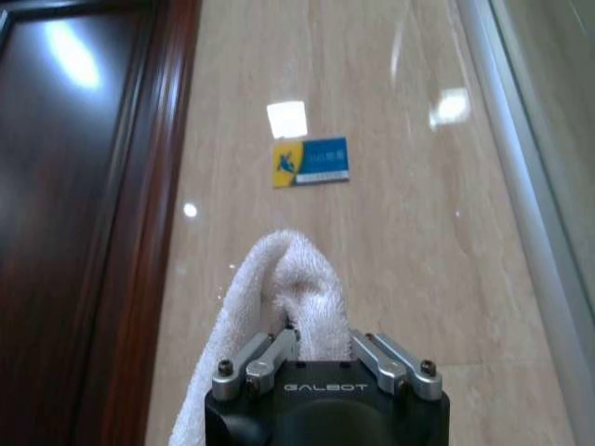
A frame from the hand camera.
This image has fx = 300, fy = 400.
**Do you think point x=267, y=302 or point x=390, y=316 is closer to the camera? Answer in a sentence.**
Comparing point x=267, y=302 and point x=390, y=316, the smaller distance from the camera belongs to point x=267, y=302.

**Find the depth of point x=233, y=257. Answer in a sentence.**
In camera coordinates, point x=233, y=257 has a depth of 18.2 in.

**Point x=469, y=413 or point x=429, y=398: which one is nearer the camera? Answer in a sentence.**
Out of point x=469, y=413 and point x=429, y=398, closest to the camera is point x=429, y=398.

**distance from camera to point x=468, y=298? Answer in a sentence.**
Seen from the camera, point x=468, y=298 lies at a depth of 16.1 in.

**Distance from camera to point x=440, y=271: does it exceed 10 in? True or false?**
true

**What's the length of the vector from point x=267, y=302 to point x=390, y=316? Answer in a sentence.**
The distance of point x=267, y=302 from point x=390, y=316 is about 11.0 in.

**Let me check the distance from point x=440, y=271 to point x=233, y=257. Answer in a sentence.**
The distance from point x=440, y=271 to point x=233, y=257 is 11.9 in.

